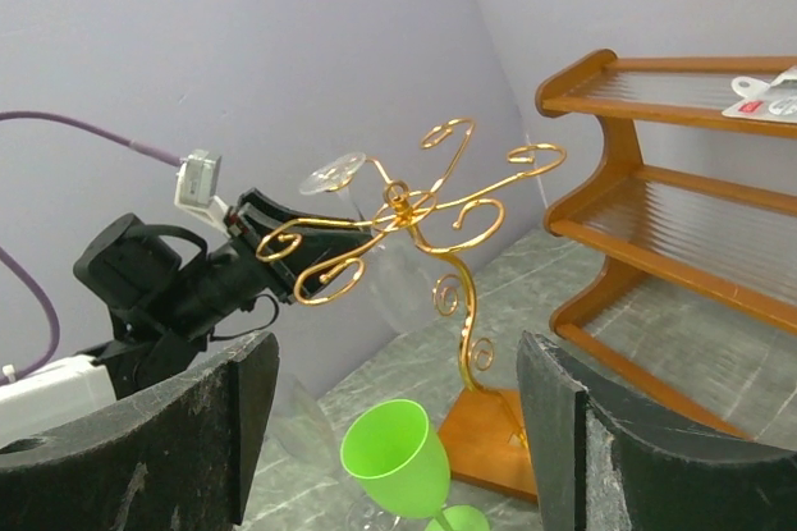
Is the rack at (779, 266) still farther away than 40 cm along the line the tool tip is pointing? Return a boolean.
false

How far to the left or right of where the gripper is pointing is the rack in centimetres? Answer in a sentence.
It comes to 30.7 cm right.

